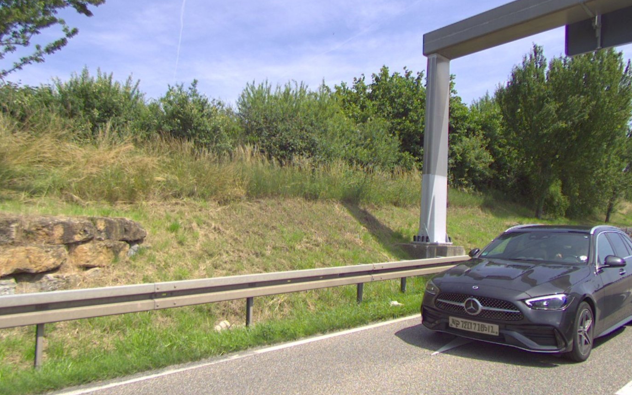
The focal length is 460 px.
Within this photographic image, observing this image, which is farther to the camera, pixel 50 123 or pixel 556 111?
pixel 556 111

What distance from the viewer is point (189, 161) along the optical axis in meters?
12.0

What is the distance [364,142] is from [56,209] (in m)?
11.9

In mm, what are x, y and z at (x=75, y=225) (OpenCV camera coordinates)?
(-3772, 423, 6914)

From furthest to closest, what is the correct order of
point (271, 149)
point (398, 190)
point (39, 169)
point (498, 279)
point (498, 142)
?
point (498, 142) > point (398, 190) > point (271, 149) > point (39, 169) > point (498, 279)

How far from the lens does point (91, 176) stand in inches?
366

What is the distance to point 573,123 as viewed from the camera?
865 inches

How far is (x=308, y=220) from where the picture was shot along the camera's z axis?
1203 cm

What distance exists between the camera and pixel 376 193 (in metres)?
15.8

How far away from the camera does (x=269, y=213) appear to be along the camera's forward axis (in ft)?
37.9

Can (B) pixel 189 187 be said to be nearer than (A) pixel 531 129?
Yes

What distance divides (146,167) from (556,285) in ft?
27.6

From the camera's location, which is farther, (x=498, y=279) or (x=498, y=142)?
(x=498, y=142)

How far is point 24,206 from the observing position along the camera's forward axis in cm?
759

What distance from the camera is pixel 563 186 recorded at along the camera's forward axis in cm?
2522

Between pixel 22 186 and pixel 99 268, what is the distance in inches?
107

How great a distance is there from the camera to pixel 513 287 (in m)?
5.43

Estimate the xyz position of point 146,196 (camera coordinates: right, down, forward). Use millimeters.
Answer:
(-3836, -25, 10116)

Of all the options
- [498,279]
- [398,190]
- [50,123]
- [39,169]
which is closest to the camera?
[498,279]

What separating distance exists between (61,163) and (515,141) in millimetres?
20996

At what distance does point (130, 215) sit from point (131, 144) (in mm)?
3609

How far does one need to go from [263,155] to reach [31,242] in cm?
731

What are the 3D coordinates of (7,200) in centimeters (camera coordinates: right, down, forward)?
(-550, 4, 778)
